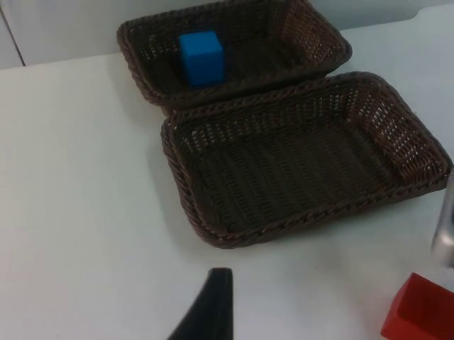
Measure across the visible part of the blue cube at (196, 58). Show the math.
Actual size ≈ 5.6 cm
Opposite edges: (182, 61), (223, 55)
Size in pixels = √((223 - 182)² + (61 - 55)²) = 41 px
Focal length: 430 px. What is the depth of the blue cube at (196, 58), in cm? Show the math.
Distance from the camera = focal length × actual size / size in pixels = 430 × 5.6 / 41 = 58.7 cm
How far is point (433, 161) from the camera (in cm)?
48.4
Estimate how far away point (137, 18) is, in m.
0.63
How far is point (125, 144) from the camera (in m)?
0.57
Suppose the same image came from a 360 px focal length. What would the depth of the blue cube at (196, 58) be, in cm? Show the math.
Distance from the camera = focal length × actual size / size in pixels = 360 × 5.6 / 41 = 49.2 cm
